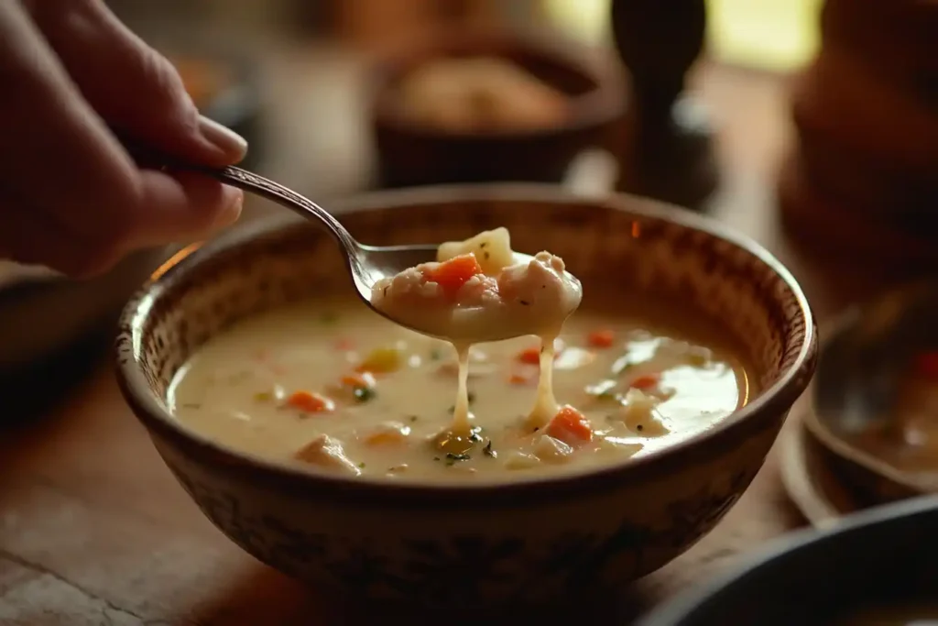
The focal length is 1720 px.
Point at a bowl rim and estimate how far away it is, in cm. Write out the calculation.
Pixel: (452, 493)
Edge pixels: (119, 368), (817, 346)
Size in pixels = sqrt((817 - 119)**2 + (368 - 346)**2) = 698 px
Real size ~ 14.5 cm
Distance from the camera = focal length * real size / size in pixels = 1720 * 14.5 / 698 = 35.7 cm
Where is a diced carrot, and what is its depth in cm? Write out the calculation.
Pixel: (455, 273)
Edge pixels: (428, 280), (477, 261)
Size in pixels = sqrt((477 - 428)**2 + (280 - 261)**2) = 53 px
Real size ~ 1.2 cm
Distance from the camera = focal length * real size / size in pixels = 1720 * 1.2 / 53 = 38.9 cm
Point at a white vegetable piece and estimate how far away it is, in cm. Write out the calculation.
Pixel: (482, 249)
Edge pixels: (436, 250), (514, 253)
Size in pixels = sqrt((514 - 436)**2 + (253 - 250)**2) = 78 px
Real size ~ 1.9 cm
Distance from the camera = focal length * real size / size in pixels = 1720 * 1.9 / 78 = 41.9 cm
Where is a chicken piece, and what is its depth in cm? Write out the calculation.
Pixel: (327, 455)
Edge pixels: (303, 445), (360, 469)
Size in pixels = sqrt((360 - 303)**2 + (469 - 445)**2) = 62 px
Real size ~ 1.4 cm
Distance from the camera = focal length * real size / size in pixels = 1720 * 1.4 / 62 = 38.8 cm
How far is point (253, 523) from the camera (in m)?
0.352
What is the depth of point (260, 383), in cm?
44.0
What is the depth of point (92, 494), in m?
0.447
